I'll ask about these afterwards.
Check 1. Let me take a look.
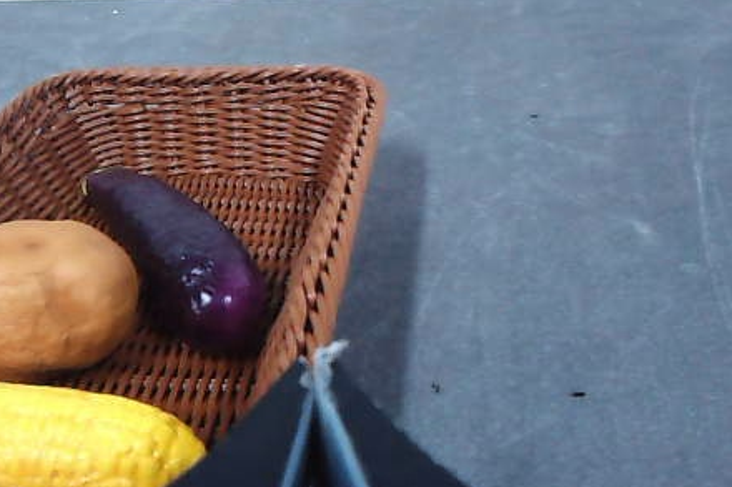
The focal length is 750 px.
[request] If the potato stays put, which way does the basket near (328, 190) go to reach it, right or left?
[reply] left
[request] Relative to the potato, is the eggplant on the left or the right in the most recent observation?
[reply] right
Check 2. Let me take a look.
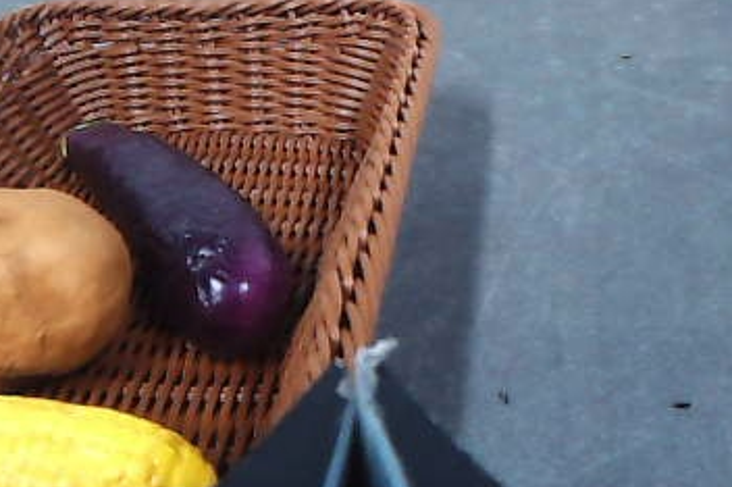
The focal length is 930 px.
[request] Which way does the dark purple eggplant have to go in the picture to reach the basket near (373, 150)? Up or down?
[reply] up
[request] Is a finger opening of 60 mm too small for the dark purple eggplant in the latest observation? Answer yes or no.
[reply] No.
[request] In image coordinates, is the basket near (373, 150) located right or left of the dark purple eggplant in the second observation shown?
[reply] right
